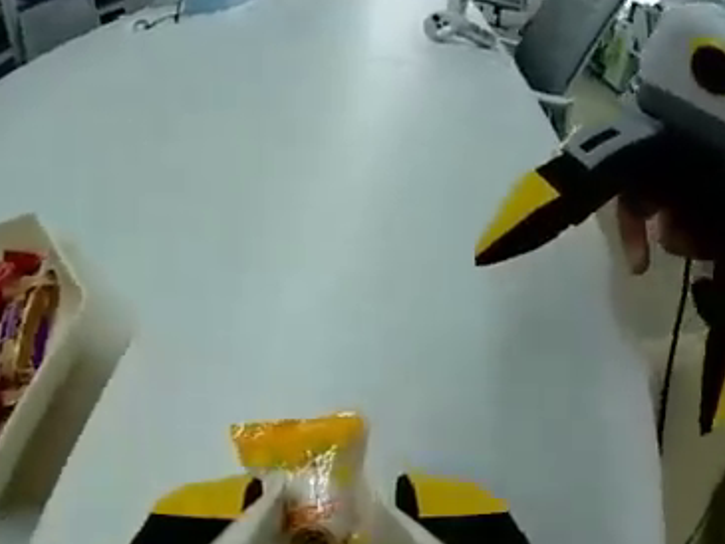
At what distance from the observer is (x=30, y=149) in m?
0.346

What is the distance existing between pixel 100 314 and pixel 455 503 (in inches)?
7.92

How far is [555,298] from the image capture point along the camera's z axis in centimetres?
22.5

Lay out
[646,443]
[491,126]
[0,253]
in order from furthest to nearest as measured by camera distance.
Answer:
[491,126] > [0,253] > [646,443]

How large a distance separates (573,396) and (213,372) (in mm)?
171

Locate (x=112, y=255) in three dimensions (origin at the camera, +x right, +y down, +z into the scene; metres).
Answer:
(-0.156, -0.012, 0.229)

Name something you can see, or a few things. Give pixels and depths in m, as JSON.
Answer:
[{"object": "orange snack packet", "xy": [308, 501], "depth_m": 0.126}]

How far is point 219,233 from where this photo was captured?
0.812ft

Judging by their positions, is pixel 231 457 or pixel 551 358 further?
pixel 551 358

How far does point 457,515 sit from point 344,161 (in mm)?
275

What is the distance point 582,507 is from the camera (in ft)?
0.458

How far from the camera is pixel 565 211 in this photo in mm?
169

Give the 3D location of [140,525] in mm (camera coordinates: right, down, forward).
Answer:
(-84, 98, 124)

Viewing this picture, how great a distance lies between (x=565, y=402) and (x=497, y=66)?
21.71 inches

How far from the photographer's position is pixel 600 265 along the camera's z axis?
0.820ft

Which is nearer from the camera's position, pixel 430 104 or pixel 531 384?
pixel 531 384

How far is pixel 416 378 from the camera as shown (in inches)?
7.26

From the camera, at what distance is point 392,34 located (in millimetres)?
668
